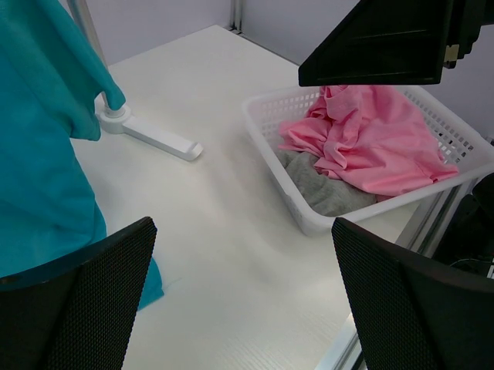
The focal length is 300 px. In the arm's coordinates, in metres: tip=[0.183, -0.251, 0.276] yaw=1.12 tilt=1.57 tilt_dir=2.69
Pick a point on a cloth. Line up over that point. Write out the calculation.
Cloth: at (371, 140)
Where the gripper would land: (226, 349)
Error right in the image ≈ 0.189 m
Error up in the image ≈ 0.245 m
Image right, in the arm's axes = (cos(yaw), sin(yaw)) = (cos(1.12), sin(1.12)) = (0.436, 0.900)
Image up, in the arm's axes = (-sin(yaw), cos(yaw)) = (-0.900, 0.436)
Move = error right · image right + error up · image up = 0.189 · (0.436, 0.900) + 0.245 · (-0.900, 0.436) = (-0.138, 0.277) m
New position = tip + move = (0.183, -0.251) + (-0.138, 0.277) = (0.045, 0.026) m
Distance to move = √((-0.138)² + 0.277²) = 0.309 m
Lined up before the move (within 0.02 m)? 0.309 ≥ 0.02, so no
